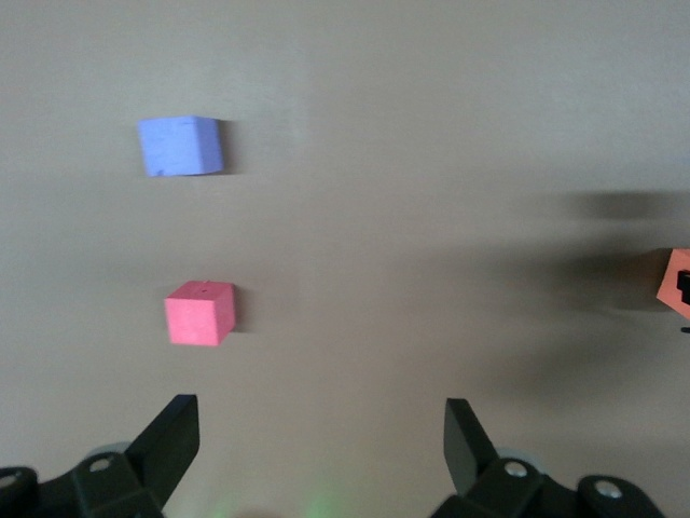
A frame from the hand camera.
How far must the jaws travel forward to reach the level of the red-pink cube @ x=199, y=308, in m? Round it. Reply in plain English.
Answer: Roughly 0.32 m ahead of the tips.
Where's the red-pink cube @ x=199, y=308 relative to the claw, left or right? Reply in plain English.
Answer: Left, judging by the image.
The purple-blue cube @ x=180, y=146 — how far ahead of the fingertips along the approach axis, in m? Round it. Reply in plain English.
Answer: About 0.29 m.
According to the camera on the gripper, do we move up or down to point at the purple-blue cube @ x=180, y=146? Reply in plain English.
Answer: Up, in the image.
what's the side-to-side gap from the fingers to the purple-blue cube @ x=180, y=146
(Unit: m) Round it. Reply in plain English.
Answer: Approximately 0.17 m left.
